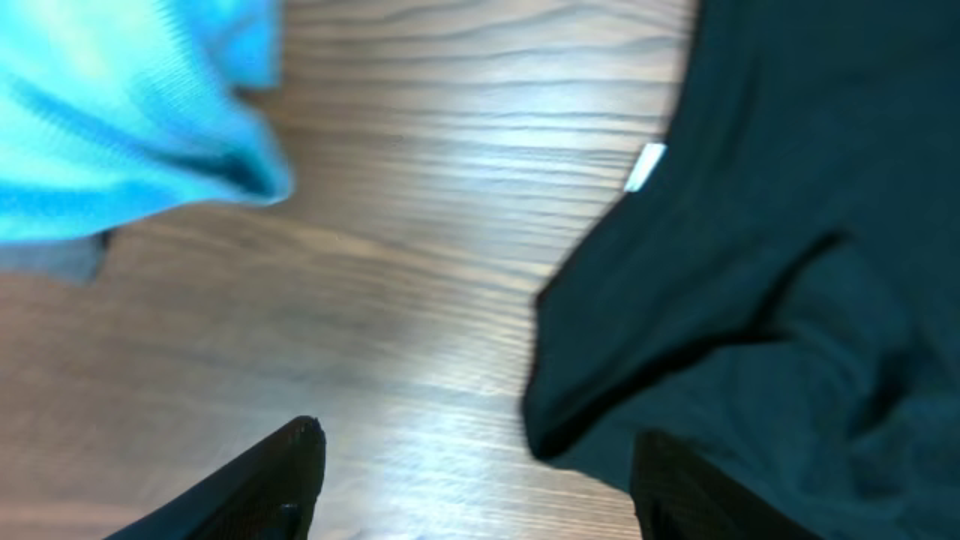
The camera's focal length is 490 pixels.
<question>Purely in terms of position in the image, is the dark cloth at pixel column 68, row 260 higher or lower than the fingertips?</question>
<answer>Higher.</answer>
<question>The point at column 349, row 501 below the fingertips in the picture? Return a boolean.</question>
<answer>True.</answer>
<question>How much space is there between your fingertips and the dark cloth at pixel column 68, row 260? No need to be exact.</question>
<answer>Approximately 0.21 metres.</answer>
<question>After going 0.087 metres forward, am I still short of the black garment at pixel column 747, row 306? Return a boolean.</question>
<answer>True</answer>
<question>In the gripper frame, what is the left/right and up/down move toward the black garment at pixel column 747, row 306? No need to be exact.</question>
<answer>Right by 0.14 metres / down by 0.06 metres.</answer>
